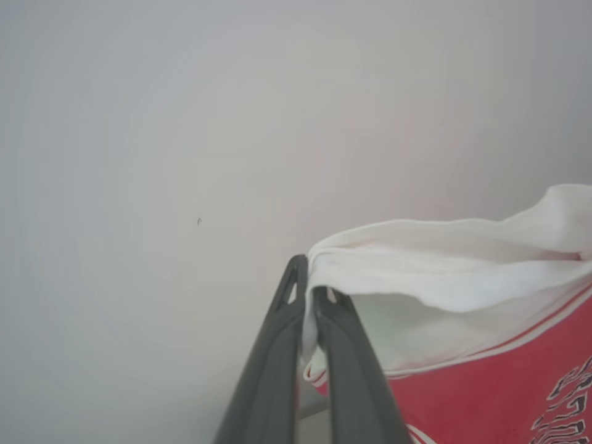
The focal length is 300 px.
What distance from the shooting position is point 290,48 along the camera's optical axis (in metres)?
0.300

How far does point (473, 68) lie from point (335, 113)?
168 mm

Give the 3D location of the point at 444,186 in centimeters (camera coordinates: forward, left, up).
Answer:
(40.0, -20.2, 4.8)

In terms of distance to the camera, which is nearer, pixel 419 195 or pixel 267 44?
pixel 267 44

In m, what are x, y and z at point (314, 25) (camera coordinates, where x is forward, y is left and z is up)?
(0.294, -0.019, 0.196)

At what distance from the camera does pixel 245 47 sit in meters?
0.296

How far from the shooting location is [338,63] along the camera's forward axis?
310mm

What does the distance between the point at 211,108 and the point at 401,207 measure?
267 millimetres

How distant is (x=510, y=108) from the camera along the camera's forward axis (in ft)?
1.162

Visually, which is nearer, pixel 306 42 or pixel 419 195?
pixel 306 42

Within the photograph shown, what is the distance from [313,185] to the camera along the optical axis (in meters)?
0.370

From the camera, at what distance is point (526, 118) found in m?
0.365

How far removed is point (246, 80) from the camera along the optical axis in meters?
0.307

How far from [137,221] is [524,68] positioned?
1.610ft

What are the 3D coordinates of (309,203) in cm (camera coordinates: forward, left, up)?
(38.2, -1.8, 2.4)

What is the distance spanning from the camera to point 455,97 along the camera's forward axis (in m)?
0.339

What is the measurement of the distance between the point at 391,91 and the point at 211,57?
0.193 m

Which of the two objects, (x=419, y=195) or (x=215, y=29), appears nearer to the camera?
(x=215, y=29)

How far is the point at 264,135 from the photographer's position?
33.3cm

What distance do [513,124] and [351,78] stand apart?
8.97 inches

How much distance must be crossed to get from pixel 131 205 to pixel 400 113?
1.055ft
